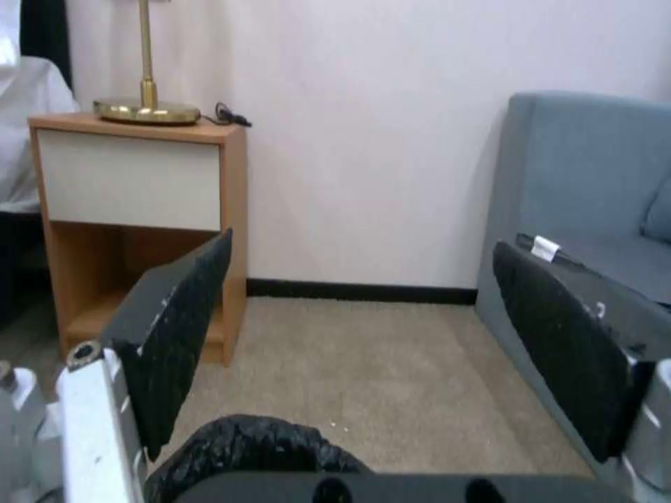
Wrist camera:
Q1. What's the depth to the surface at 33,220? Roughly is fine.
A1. 32 in.

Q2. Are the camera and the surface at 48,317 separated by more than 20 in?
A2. Yep.

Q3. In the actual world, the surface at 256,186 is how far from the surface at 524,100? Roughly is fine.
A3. 33 in.

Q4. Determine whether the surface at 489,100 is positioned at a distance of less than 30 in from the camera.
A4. Nope.

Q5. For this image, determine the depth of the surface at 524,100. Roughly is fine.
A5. 40 in.

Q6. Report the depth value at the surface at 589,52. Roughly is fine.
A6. 42 in.

